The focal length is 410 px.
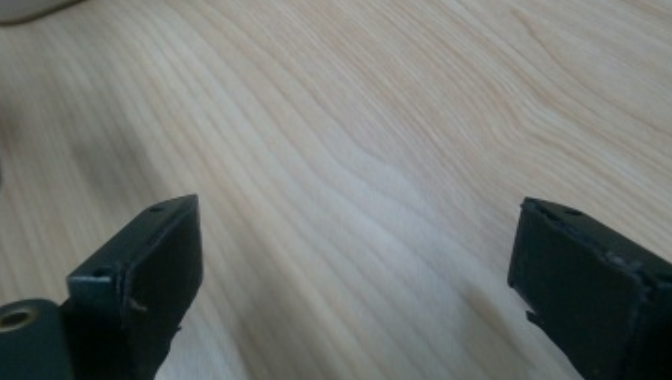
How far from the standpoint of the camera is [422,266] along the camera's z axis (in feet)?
0.392

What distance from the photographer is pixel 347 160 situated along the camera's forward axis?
141 millimetres

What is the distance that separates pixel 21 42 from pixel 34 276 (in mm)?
127

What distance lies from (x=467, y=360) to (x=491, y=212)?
46mm

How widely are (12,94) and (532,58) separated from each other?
21.4 centimetres

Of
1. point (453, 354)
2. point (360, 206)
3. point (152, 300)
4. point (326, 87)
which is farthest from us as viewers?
point (326, 87)

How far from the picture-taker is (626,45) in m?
0.167

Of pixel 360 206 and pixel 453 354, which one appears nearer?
pixel 453 354

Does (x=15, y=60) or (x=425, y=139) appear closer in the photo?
(x=425, y=139)

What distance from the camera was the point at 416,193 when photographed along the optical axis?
0.133 metres

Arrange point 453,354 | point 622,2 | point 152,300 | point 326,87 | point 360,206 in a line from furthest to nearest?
point 622,2
point 326,87
point 360,206
point 453,354
point 152,300

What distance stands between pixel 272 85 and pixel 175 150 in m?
0.046

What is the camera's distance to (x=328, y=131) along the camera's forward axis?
0.148 meters

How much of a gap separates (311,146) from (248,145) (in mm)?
23

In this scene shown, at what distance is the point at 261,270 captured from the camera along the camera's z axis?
0.120m

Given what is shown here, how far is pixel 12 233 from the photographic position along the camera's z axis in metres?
0.129

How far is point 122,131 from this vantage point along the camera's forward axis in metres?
0.152

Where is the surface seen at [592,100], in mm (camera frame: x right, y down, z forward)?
(93, -32, 152)

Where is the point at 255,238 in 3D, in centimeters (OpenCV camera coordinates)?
(-2.5, 1.5, 12.6)

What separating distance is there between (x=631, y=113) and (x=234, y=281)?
0.147 metres

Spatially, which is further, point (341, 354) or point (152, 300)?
point (341, 354)

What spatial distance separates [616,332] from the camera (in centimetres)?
6.7

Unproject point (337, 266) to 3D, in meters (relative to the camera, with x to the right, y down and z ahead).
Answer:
(0.000, 0.023, 0.120)
